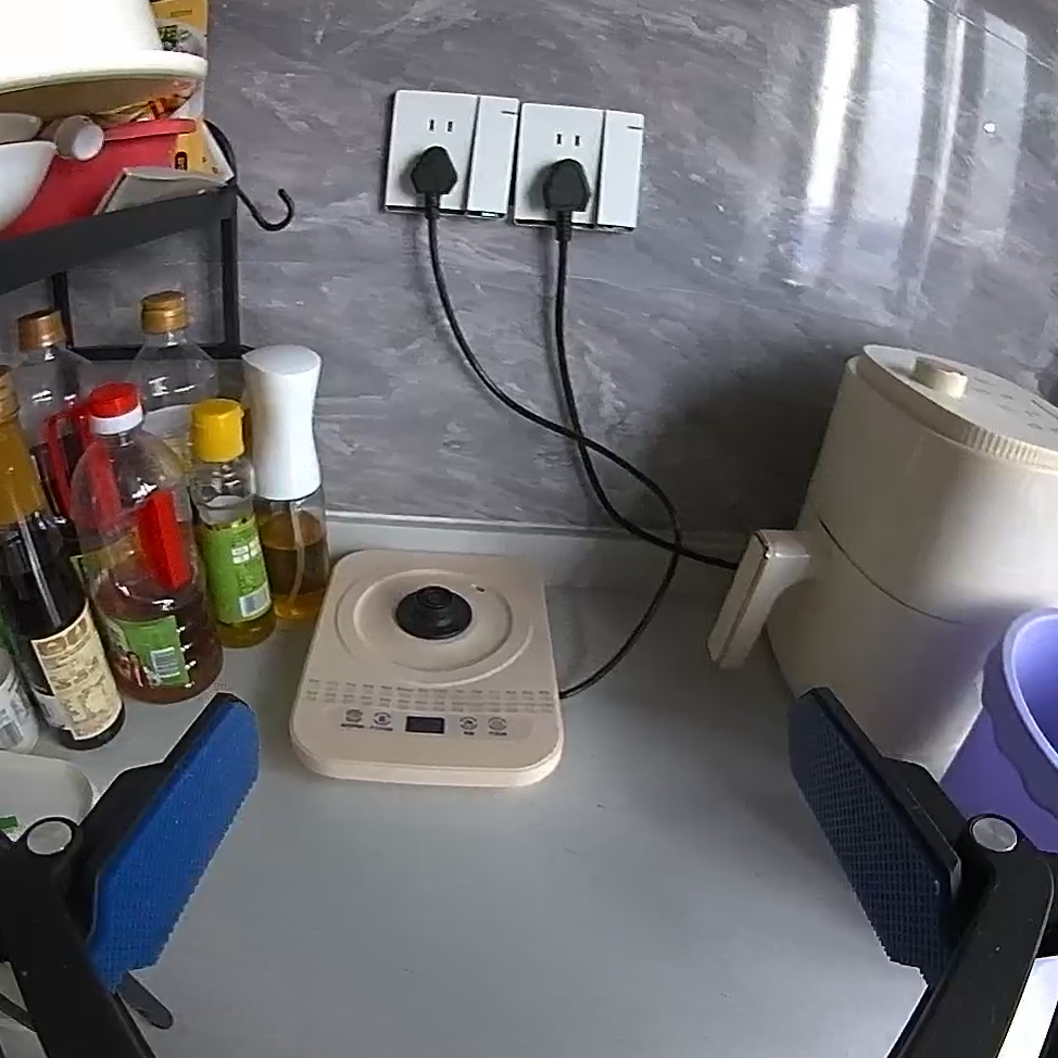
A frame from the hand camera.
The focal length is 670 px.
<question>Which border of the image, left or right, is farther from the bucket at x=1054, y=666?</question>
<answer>left</answer>
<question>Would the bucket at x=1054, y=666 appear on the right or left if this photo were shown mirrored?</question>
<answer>left</answer>
